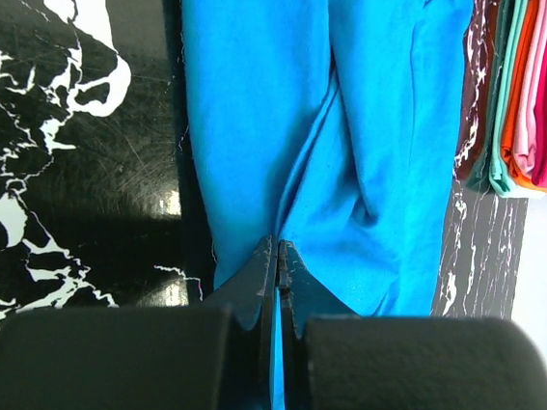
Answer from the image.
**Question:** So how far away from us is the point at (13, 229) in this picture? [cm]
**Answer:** 10.4

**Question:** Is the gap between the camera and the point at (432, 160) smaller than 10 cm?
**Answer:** Nope

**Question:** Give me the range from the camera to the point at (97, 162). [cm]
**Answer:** 11.7

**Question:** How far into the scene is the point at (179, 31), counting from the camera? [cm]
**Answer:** 13.0

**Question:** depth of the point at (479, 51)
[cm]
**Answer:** 31.7

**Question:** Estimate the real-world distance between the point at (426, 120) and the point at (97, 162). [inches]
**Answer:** 8.3

